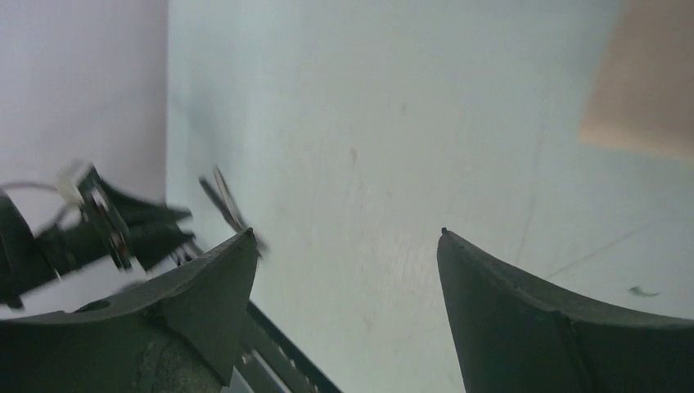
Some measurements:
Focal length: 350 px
* **larger camera distance the spot at pixel (x=678, y=311) or the spot at pixel (x=552, y=254):** the spot at pixel (x=552, y=254)
* **spatial distance the spot at pixel (x=591, y=24) to the spot at pixel (x=552, y=254):** 0.14 m
* **the spot at pixel (x=112, y=225) / the spot at pixel (x=322, y=251) distance:** 0.25 m
* **camera range to the spot at pixel (x=322, y=251):** 0.40 m
* **estimated depth of the spot at pixel (x=591, y=24):** 0.20 m
